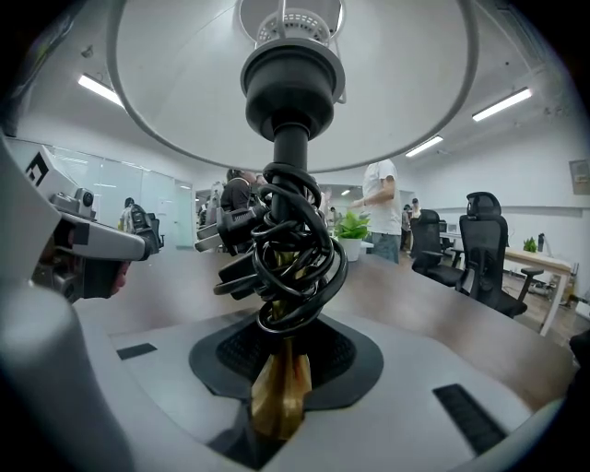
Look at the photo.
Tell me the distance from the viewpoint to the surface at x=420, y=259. 3.8 ft
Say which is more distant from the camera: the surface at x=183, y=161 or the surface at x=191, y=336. the surface at x=183, y=161
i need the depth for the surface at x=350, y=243 1.8 ft
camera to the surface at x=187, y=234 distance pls 13.4 ft
